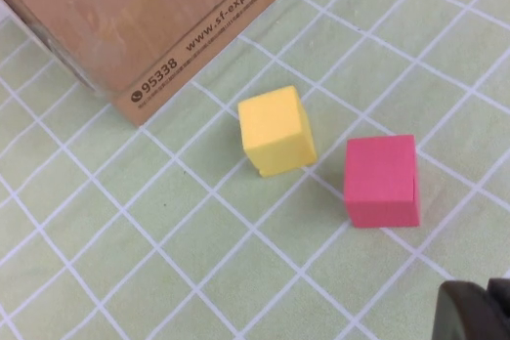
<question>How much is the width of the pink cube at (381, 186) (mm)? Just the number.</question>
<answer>36</answer>
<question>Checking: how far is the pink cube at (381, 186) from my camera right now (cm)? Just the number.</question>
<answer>29.3</answer>
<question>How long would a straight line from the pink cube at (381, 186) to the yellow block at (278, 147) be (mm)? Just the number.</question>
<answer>67</answer>
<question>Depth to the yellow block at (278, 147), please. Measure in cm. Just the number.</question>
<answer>33.4</answer>
